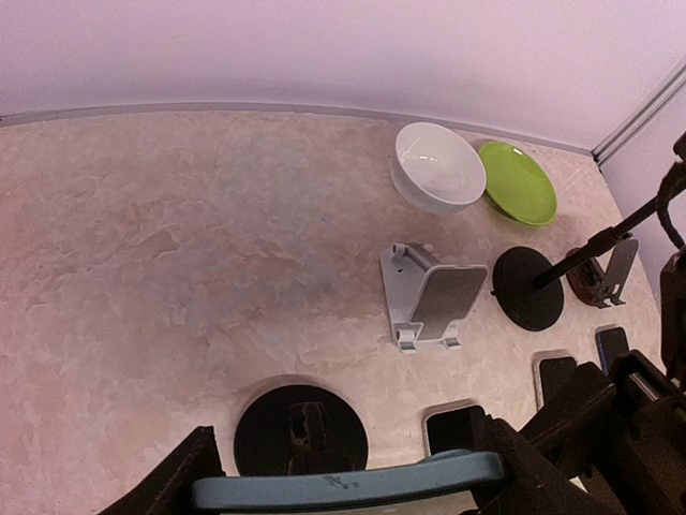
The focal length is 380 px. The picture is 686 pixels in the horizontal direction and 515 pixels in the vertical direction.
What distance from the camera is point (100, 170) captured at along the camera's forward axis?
0.36 metres

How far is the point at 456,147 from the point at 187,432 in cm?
42.9

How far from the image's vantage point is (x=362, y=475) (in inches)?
2.51

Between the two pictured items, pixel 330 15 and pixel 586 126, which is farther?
pixel 586 126

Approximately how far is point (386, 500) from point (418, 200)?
0.36 meters

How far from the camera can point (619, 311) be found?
1.599ft

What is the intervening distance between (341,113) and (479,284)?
0.32 metres

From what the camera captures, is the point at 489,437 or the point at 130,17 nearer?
the point at 489,437

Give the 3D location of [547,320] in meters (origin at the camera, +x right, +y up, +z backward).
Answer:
(0.253, -0.077, -0.422)

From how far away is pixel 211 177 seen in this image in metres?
0.40

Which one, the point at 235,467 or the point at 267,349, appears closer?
the point at 235,467

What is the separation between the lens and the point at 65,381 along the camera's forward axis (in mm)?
267

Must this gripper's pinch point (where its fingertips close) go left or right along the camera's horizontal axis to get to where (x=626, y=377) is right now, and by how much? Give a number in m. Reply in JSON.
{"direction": "right", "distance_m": 0.123}

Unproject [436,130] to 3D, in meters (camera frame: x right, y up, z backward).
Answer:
(0.114, 0.157, -0.439)

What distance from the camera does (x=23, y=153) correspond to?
0.34 m

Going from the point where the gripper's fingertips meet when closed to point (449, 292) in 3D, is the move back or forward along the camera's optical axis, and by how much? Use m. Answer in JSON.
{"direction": "forward", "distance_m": 0.229}

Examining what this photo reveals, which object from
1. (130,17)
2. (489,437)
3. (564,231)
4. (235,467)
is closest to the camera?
(489,437)

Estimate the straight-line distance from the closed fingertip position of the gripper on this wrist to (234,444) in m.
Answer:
0.24

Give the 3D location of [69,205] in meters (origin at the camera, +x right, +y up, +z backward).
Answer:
(-0.301, 0.058, -0.337)

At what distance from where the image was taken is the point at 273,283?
36.5 centimetres

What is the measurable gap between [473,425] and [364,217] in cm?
25.4

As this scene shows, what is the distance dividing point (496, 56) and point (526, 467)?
21.58 inches

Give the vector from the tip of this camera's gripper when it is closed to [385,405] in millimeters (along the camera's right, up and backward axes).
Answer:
(38, -88, -245)

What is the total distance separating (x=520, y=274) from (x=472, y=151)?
16.3cm

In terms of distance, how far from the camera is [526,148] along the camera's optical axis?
1.929 ft

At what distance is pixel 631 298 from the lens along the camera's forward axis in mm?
510

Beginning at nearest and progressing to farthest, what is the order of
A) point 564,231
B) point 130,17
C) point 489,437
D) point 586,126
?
point 489,437 < point 130,17 < point 564,231 < point 586,126
